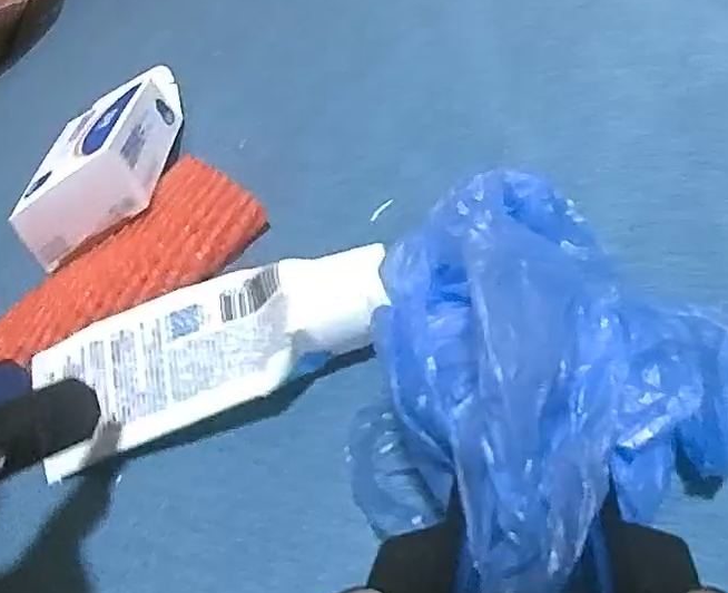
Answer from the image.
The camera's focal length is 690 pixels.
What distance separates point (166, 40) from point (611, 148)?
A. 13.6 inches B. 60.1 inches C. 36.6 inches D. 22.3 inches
A.

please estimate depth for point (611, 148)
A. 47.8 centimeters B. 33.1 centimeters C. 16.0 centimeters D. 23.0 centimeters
D.

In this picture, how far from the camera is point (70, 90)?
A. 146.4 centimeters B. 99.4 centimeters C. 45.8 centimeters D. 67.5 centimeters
C.

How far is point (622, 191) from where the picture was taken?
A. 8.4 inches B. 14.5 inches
A.

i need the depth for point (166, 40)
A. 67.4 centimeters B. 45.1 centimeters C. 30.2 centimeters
B.

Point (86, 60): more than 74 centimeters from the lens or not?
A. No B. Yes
A.

